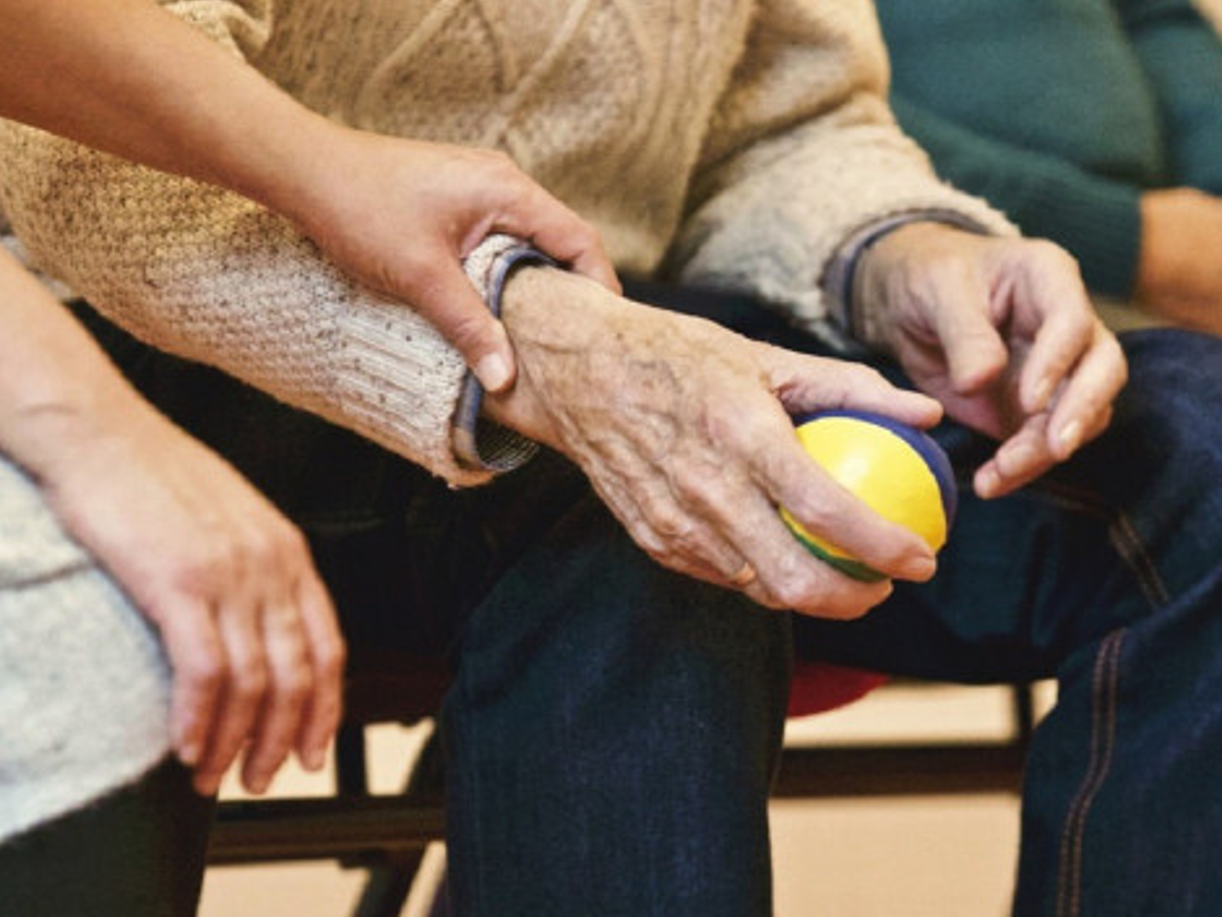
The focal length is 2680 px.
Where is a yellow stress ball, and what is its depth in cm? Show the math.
Location: (879, 478)
Edge pixels: (798, 420), (947, 530)
Size in pixels = √((947 - 798)² + (530 - 420)²) = 185 px
Actual size ≈ 6.2 cm
Distance from the camera = focal length × actual size / size in pixels = 2680 × 6.2 / 185 = 89.8 cm
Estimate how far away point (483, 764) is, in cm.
96.9
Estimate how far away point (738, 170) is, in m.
1.216
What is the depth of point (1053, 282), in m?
1.040
